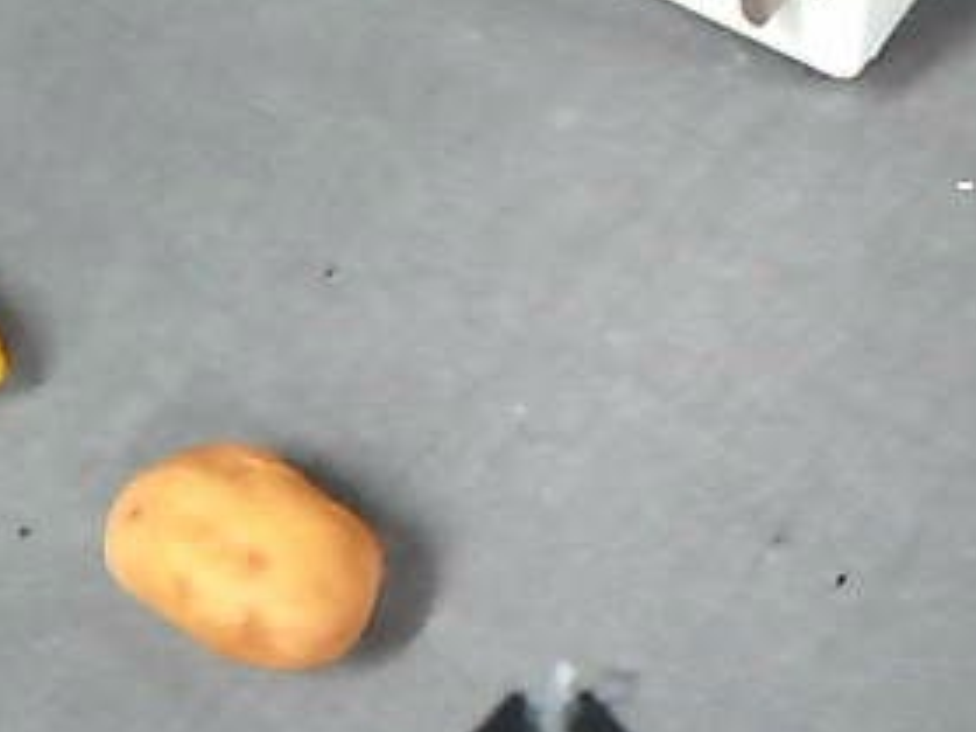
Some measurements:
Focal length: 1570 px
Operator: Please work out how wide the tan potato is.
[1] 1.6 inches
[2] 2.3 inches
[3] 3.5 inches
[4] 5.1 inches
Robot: 2
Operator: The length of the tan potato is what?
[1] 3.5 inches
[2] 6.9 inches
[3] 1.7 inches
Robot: 1
